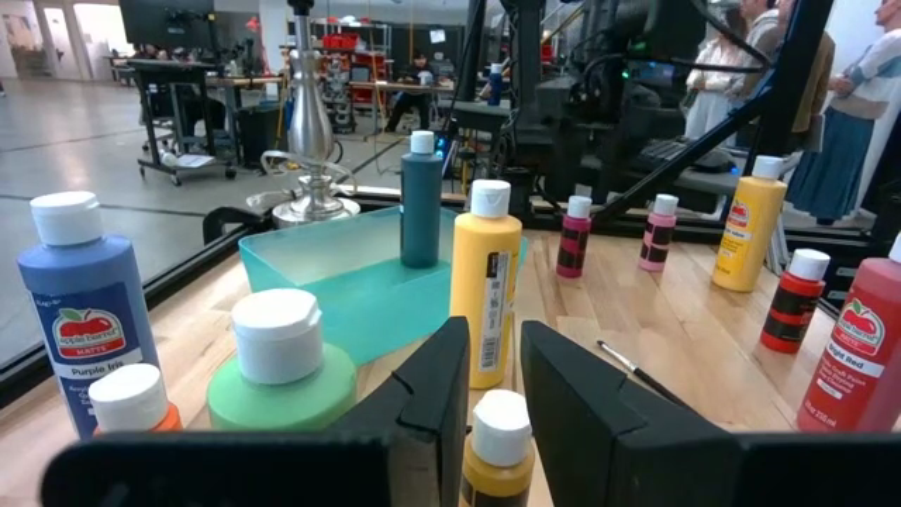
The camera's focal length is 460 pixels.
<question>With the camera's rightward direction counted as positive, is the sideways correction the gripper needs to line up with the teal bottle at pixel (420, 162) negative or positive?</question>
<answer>negative</answer>
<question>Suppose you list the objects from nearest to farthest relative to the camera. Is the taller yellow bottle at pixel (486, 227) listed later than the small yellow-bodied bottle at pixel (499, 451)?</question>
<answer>yes</answer>
